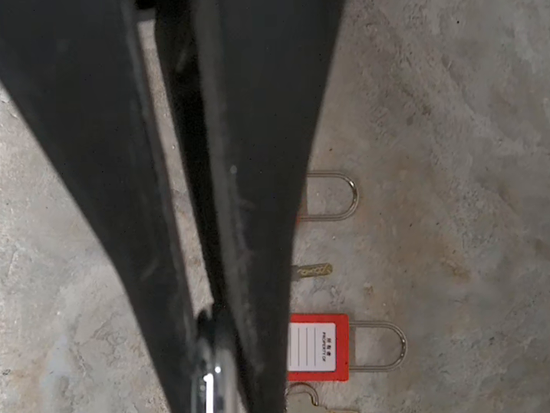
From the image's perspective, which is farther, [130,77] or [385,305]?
[385,305]

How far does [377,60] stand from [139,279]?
0.340m

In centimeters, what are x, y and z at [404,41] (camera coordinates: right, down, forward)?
(8.3, -9.9, 38.4)

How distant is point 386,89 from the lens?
376 millimetres

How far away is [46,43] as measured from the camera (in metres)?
0.051

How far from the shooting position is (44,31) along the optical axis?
0.051 m

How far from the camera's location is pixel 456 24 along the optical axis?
394 mm

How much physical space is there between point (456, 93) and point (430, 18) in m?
0.051

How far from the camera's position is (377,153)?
0.367 meters

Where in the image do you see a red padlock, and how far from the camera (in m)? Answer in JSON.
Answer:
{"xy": [318, 348], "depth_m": 0.315}

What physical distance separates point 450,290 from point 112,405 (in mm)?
233

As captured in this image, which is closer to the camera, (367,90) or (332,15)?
(332,15)

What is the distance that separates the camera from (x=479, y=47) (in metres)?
0.395

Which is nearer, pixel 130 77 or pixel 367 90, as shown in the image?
pixel 130 77

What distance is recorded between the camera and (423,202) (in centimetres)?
36.7

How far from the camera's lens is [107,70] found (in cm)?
5.3

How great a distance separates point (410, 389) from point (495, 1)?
0.254 m

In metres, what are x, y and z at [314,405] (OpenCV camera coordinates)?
(0.024, 0.122, 0.327)
